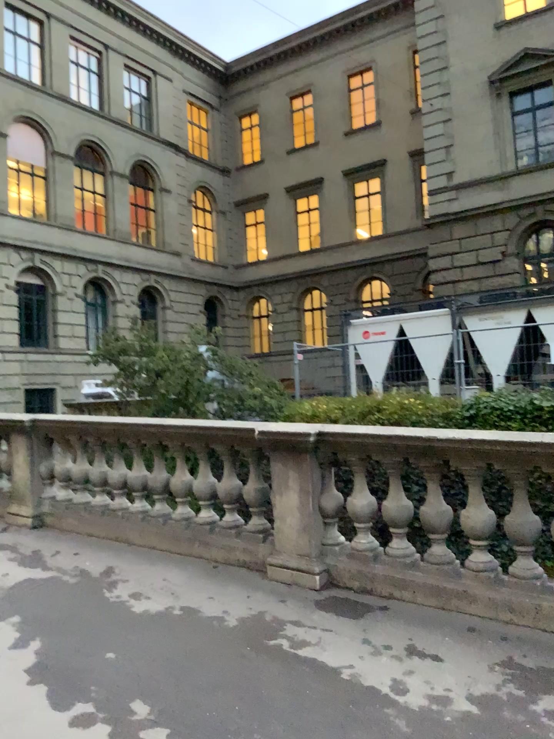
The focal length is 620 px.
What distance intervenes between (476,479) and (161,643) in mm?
2001

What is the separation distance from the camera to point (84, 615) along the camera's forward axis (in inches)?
148

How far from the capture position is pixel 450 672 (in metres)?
2.94

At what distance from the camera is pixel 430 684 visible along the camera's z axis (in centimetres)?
285

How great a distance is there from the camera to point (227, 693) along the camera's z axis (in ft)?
9.33

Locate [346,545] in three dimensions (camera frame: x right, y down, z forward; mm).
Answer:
(469, 1224, 4090)

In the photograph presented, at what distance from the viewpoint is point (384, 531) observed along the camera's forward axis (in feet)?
13.1

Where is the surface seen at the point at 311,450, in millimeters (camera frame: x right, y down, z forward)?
(245, 608, 4211)

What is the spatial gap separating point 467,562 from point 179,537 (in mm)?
2327

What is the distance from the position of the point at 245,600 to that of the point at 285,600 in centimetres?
26

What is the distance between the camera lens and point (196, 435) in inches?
190

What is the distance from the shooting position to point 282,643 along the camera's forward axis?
329cm

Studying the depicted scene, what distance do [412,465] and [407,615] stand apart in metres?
0.88

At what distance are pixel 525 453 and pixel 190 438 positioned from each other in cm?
252

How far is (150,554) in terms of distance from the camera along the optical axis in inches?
194

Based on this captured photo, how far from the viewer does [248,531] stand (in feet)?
15.6

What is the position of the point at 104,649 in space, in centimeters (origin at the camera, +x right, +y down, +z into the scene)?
(-92, 155, 330)
